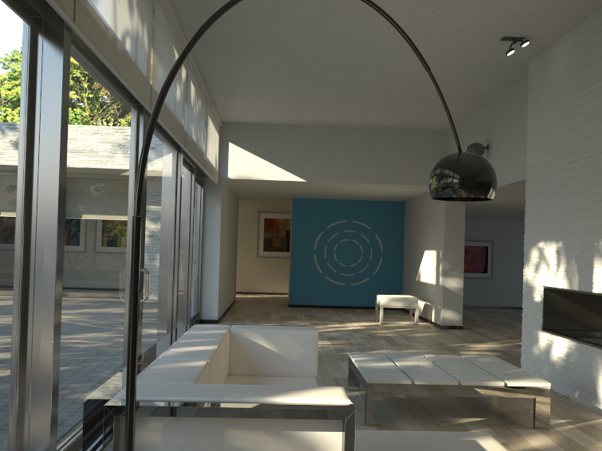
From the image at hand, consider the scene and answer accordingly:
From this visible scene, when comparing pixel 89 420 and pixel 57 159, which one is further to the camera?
pixel 57 159

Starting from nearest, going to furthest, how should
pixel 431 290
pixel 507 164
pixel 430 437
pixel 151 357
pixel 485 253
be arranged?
pixel 430 437, pixel 151 357, pixel 507 164, pixel 431 290, pixel 485 253

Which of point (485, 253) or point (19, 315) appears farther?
point (485, 253)

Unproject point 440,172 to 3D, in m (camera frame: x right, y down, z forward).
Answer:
(0.57, -0.22, 2.90)

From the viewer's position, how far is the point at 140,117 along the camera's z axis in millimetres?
4913

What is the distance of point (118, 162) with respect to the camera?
4.37 metres

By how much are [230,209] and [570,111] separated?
774 cm

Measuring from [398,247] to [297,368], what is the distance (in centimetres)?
1023

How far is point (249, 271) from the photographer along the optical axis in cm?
1798

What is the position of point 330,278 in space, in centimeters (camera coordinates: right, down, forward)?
(59, 107, 1420)

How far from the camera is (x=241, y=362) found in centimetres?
423

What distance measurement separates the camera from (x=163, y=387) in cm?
240

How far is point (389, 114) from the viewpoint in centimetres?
974

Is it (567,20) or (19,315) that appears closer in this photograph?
(19,315)

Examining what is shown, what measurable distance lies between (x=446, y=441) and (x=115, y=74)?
8.48ft

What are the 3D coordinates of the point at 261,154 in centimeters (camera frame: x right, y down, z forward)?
(-60, -108, 1079)

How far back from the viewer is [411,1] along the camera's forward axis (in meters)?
5.38

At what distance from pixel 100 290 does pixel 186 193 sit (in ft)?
14.3

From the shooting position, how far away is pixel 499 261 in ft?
50.6

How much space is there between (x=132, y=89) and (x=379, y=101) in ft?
16.7

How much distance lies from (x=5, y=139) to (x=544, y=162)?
4964mm

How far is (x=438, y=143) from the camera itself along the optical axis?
1089 centimetres

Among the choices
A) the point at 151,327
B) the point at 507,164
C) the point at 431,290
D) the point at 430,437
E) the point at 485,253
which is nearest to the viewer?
the point at 430,437
